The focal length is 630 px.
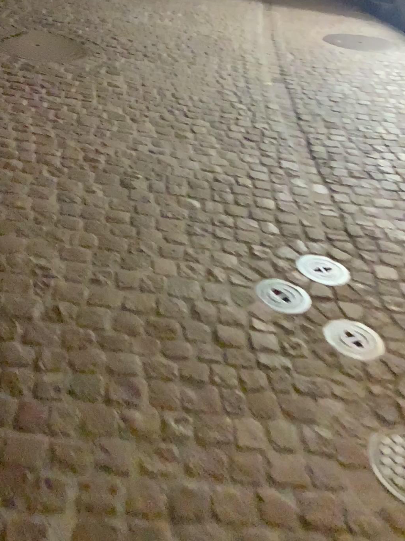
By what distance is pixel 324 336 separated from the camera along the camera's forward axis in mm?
2114

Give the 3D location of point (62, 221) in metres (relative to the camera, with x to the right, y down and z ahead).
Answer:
(-0.53, -0.19, 2.37)

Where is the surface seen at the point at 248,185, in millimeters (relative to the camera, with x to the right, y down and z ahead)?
(219, -405, 2974)

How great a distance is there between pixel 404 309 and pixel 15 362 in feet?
4.59

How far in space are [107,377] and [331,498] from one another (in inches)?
26.0

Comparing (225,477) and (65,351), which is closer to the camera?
(225,477)

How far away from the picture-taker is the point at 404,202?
3088mm

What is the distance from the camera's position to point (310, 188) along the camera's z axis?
10.1ft

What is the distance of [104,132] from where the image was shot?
3.16 metres

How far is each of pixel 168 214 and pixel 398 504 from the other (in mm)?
1412

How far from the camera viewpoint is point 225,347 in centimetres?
196

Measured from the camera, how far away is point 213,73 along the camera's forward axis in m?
4.41

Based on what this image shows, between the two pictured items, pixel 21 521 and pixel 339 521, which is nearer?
pixel 21 521

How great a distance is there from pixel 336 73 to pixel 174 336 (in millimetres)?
3657

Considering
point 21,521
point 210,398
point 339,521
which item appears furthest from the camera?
point 210,398

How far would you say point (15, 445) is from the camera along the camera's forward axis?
151cm

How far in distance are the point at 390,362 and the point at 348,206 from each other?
1.09 metres

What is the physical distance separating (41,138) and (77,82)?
2.98ft

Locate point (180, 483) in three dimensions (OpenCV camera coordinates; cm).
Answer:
(-5, 51, 152)

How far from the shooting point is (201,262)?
2337 millimetres

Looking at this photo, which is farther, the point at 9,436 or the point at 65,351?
the point at 65,351

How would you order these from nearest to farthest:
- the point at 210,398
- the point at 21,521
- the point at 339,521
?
the point at 21,521 < the point at 339,521 < the point at 210,398

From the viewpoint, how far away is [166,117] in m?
3.51
